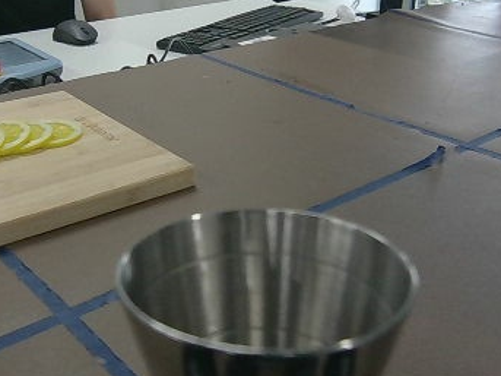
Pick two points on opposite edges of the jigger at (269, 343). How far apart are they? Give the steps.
Real span ≈ 3.8 cm
Endpoints: (138, 343), (393, 343)
Apparent span = 393 - 138 = 255 px
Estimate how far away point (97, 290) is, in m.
0.401
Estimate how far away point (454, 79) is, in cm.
79.4
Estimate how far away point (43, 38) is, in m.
1.426
